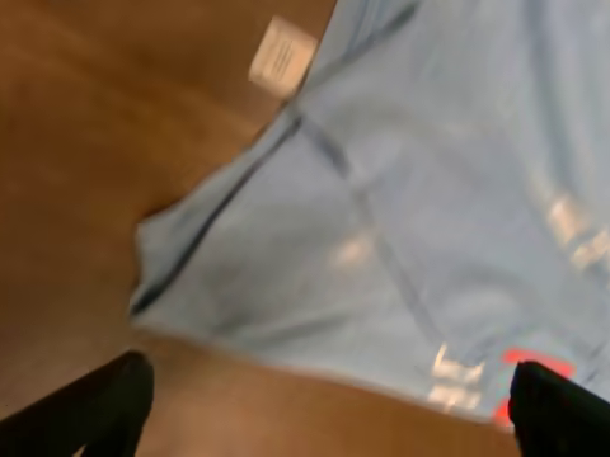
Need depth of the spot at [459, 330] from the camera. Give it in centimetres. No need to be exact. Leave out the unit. 23
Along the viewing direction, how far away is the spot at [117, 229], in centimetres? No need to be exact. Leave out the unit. 19
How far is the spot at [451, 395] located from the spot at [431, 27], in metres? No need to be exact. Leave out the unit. 0.21
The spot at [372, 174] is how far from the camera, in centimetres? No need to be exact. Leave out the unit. 21
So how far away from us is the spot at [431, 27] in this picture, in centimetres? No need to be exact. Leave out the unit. 20
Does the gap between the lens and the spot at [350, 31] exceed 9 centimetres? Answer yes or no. yes
